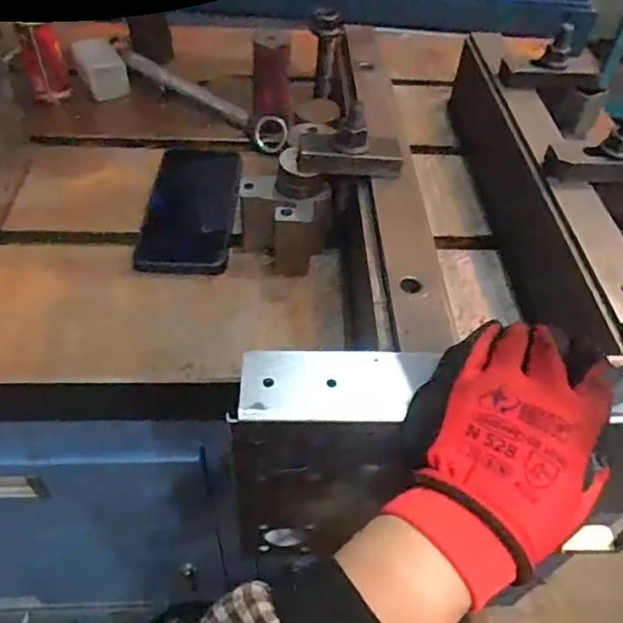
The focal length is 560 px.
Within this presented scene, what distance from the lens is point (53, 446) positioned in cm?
46.0

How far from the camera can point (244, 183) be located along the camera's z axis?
46.2 cm

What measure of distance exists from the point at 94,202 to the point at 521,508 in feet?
1.46

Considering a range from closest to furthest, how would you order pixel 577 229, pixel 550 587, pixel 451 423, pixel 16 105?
pixel 451 423 < pixel 577 229 < pixel 16 105 < pixel 550 587

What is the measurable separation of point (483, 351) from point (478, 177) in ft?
1.07

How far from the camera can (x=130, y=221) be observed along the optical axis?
508 mm

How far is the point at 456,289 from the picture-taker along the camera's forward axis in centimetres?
48.0

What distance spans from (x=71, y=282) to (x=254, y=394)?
24.1 centimetres

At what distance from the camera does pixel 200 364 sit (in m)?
0.41

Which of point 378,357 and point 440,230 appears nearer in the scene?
point 378,357

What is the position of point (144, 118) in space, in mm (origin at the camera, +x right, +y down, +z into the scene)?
(-184, -213, 619)

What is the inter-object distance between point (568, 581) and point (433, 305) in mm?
969

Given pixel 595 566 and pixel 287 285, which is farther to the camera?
pixel 595 566

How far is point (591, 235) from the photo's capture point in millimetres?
408

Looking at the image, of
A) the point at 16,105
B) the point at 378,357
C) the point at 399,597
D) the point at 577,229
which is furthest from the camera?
the point at 16,105

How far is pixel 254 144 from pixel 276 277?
20.1 cm

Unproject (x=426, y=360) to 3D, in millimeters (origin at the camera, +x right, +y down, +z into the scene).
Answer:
(66, 28, 320)

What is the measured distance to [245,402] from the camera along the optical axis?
0.30 meters

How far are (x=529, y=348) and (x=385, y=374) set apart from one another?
0.08 meters

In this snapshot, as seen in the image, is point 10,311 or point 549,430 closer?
point 549,430

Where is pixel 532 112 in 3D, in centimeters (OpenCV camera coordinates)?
(20.4, -18.4, 51.7)

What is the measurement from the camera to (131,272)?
46.8 cm

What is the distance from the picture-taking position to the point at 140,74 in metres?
0.67
